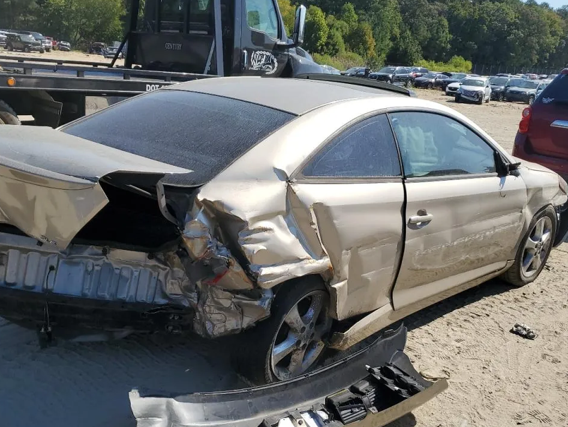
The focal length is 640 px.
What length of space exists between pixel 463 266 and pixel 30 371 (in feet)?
9.43

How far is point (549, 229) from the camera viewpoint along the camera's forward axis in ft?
18.9

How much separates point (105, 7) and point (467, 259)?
214 ft

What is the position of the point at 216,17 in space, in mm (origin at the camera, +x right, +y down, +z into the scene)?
(-891, -2569, 8507)

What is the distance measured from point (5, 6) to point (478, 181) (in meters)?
69.1

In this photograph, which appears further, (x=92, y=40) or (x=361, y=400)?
(x=92, y=40)

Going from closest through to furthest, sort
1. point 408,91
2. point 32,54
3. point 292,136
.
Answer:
point 292,136 → point 408,91 → point 32,54

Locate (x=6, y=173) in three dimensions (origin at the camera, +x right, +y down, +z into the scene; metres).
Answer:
(-1.23, -0.17, 2.81)

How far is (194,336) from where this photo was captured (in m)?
3.68

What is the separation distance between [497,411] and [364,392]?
34.1 inches

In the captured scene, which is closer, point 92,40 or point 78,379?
point 78,379

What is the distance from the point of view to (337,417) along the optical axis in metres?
3.19

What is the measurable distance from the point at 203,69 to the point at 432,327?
5390 mm

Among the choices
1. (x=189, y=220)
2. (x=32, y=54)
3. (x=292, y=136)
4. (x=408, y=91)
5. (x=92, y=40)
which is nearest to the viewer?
(x=189, y=220)

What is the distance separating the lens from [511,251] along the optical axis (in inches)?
202

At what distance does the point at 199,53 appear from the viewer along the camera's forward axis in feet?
28.9

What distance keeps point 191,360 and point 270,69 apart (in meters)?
6.31

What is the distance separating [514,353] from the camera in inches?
173

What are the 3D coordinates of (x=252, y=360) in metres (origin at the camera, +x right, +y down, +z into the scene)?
(-0.16, 0.74, 3.22)

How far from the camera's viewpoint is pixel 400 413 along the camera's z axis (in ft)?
10.8

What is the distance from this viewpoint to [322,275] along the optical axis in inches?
131

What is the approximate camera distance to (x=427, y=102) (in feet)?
14.4

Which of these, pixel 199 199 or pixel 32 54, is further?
pixel 32 54
